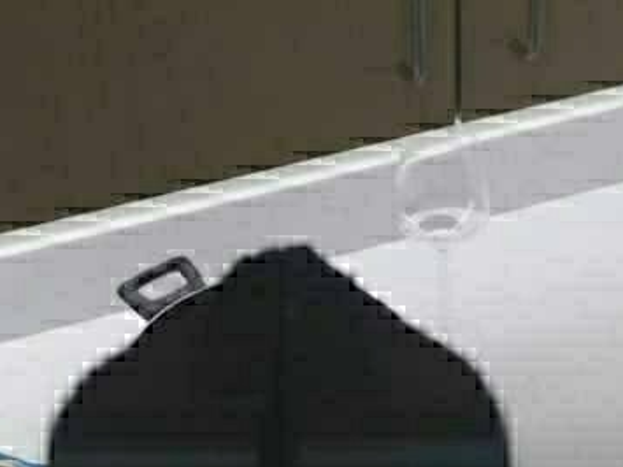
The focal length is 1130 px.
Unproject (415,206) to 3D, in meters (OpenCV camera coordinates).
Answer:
(0.086, -0.023, 0.932)

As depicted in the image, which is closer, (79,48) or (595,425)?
(79,48)

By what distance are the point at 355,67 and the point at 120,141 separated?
146 mm

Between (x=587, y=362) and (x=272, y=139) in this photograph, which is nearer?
(x=272, y=139)

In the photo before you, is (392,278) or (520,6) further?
(392,278)

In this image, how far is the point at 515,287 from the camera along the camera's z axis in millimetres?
1061

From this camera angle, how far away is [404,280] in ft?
3.56

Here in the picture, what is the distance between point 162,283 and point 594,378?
410mm

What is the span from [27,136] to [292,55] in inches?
6.22

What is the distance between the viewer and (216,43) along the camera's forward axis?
64.0 cm

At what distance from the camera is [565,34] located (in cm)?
70.8

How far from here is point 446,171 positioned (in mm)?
921

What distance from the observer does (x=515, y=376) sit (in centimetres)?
96.1

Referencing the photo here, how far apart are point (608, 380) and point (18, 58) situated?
0.57m

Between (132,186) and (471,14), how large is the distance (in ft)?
0.75

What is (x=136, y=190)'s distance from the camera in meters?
0.67

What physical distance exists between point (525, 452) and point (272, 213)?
1.126ft

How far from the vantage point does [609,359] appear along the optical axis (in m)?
0.97

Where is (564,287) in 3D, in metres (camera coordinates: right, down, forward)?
(0.237, 0.050, 1.054)

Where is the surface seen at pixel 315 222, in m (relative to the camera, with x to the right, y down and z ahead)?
(0.004, -0.011, 1.100)

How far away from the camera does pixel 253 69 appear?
65.5cm
